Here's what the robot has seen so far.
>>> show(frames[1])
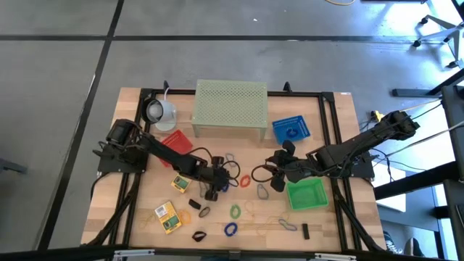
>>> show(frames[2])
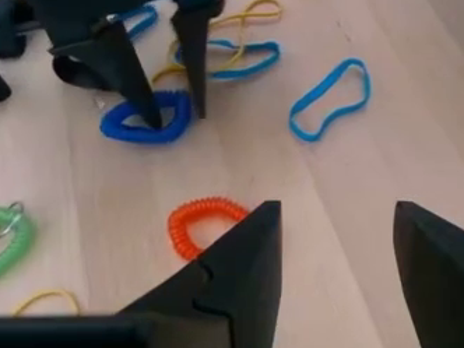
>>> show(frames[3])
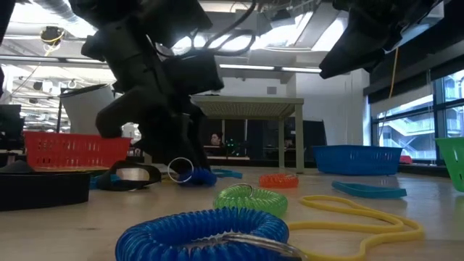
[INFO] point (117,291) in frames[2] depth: 26.2 centimeters
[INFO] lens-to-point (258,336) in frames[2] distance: 7.8 centimeters
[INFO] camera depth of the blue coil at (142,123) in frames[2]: 30.7 centimeters
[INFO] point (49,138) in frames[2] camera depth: 31.8 centimeters
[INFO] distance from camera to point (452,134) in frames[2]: 27.2 centimeters
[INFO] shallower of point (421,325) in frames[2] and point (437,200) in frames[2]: Point (421,325) in frames[2]
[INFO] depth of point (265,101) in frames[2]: 30.6 centimeters
